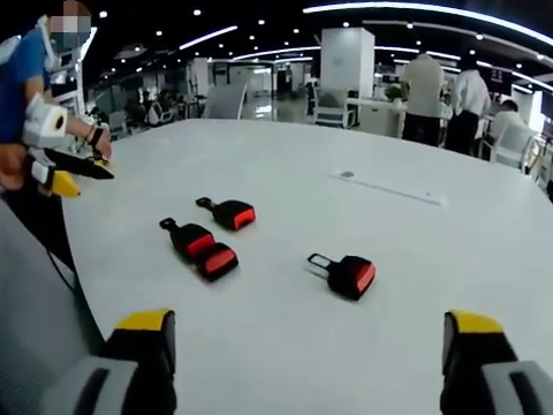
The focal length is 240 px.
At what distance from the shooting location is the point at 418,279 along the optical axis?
277 millimetres

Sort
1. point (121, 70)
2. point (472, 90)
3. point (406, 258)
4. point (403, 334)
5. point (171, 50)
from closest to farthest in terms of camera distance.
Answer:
point (403, 334), point (406, 258), point (472, 90), point (121, 70), point (171, 50)

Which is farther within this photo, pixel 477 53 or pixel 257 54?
pixel 257 54

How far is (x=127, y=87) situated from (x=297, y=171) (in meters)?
6.939

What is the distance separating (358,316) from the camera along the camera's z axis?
0.795 ft

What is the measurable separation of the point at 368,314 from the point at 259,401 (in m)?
0.153

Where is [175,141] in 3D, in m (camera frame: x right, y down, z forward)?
(-0.507, -0.325, 1.106)

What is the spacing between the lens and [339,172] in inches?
24.80

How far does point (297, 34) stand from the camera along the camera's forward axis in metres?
5.207

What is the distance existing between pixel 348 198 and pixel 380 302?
275 millimetres

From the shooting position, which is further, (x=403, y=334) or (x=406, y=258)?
(x=406, y=258)

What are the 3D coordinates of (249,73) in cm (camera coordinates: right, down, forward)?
(-83.1, -373.0, 602.1)

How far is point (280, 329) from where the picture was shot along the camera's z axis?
237 millimetres

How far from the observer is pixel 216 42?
5718 millimetres

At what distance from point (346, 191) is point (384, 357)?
1.252 ft

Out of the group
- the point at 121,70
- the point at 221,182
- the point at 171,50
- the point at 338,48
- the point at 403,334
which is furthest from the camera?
the point at 171,50

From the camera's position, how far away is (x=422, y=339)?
0.199 m

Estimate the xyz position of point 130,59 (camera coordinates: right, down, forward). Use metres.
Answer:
(-4.190, -4.051, 4.917)

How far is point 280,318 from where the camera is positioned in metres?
0.249

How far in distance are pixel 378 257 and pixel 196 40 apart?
7135 mm

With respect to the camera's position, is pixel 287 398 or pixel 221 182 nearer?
pixel 287 398

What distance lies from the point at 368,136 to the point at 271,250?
892 mm

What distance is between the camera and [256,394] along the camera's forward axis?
0.561 feet
